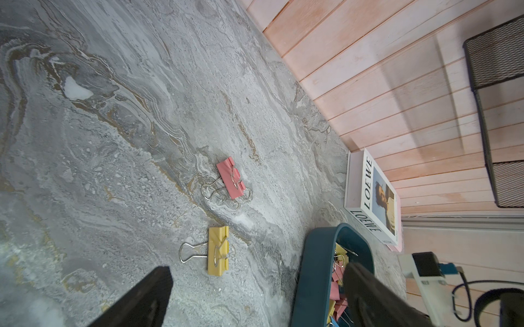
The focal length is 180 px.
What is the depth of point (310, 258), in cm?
30.7
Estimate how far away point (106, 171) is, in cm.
17.5
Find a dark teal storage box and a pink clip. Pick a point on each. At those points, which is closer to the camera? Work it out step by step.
Dark teal storage box: pixel (312, 297), depth ~ 26.9 cm
Pink clip: pixel (230, 174), depth ~ 24.3 cm
Comparison: 24.3 < 26.9
Answer: pink clip
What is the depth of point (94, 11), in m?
0.191
